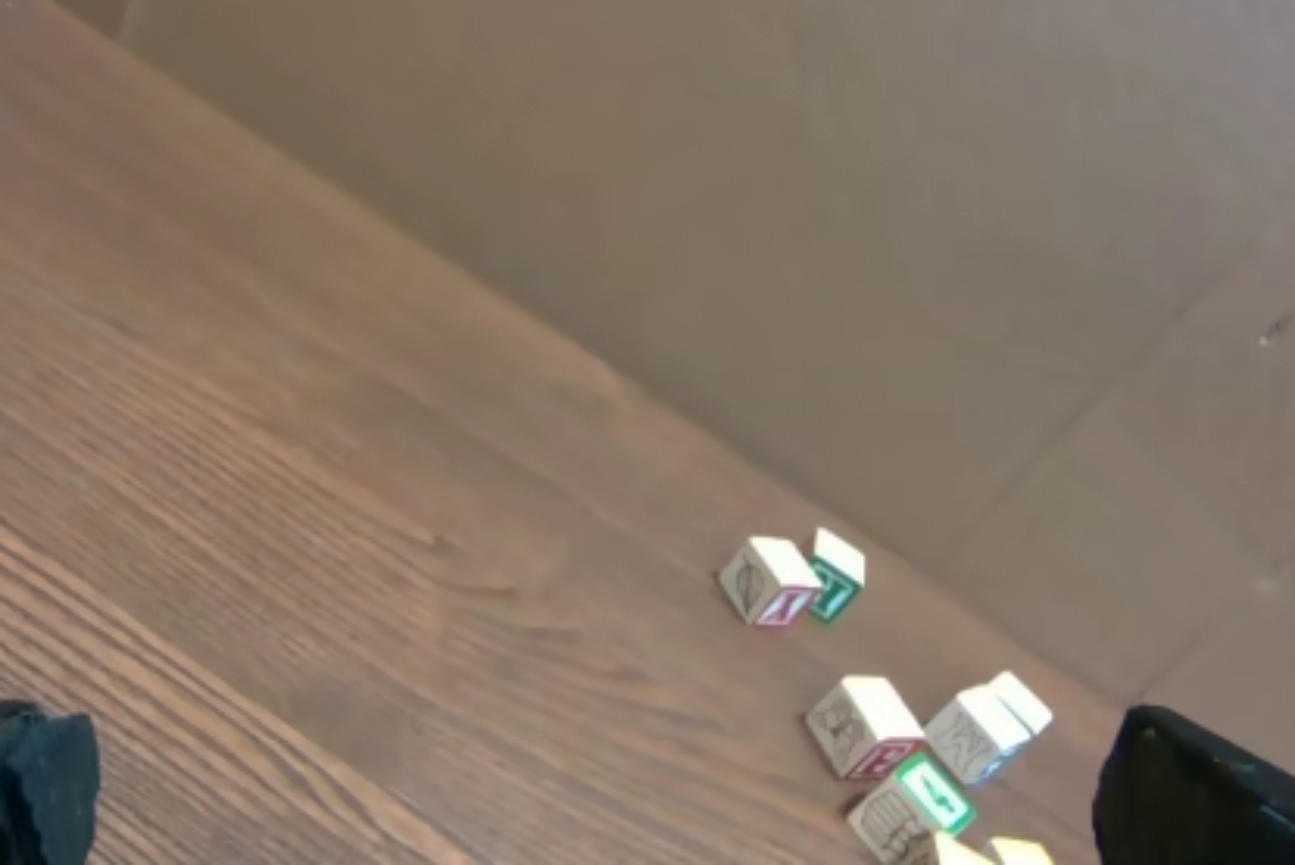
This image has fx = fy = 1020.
0.021 m wide hole, the numbered block at (766, 579) pass or not
Reply YES or NO.
=> NO
